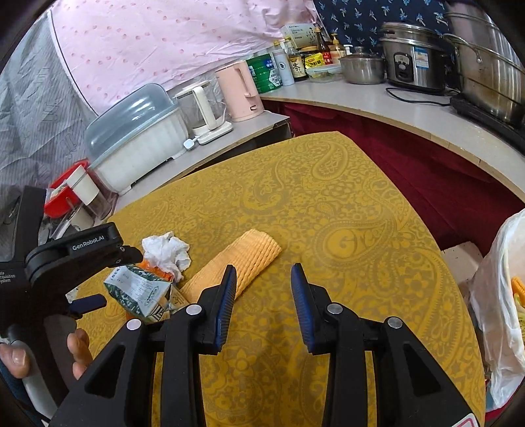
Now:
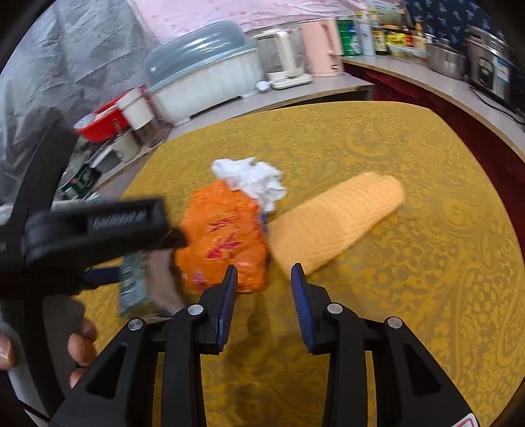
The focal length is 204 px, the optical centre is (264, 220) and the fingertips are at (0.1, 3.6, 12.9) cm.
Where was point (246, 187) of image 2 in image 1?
[161, 264]
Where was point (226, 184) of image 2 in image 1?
[148, 263]
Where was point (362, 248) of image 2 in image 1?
[244, 299]
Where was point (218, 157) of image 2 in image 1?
[148, 233]
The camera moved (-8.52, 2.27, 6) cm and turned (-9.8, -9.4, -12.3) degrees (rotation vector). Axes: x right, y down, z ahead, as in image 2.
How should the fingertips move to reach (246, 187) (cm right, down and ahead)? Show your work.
Match in image 1: (161, 264)
Lens distortion: too large to triangulate
Estimated depth ≈ 20.9 cm
Right of the camera = (x - centre x) × depth / focal length = (246 - 264) × 20.9 / 204 = -1.8 cm
Down from the camera = (y - centre y) × depth / focal length = (187 - 220) × 20.9 / 204 = -3.4 cm
Offset = (right, down, depth) - fingertips = (-1.8, -3.4, 20.9) - (0.1, 3.6, 12.9) = (-1.9, -7.0, 8.0) cm
If I closed now, would that point be between the fingertips? no
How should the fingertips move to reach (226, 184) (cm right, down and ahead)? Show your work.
Match in image 1: (148, 263)
Lens distortion: too large to triangulate
Estimated depth ≈ 22.2 cm
Right of the camera = (x - centre x) × depth / focal length = (226 - 264) × 22.2 / 204 = -4.1 cm
Down from the camera = (y - centre y) × depth / focal length = (184 - 220) × 22.2 / 204 = -3.9 cm
Offset = (right, down, depth) - fingertips = (-4.1, -3.9, 22.2) - (0.1, 3.6, 12.9) = (-4.2, -7.5, 9.3) cm
If I closed now, would that point be between the fingertips? no
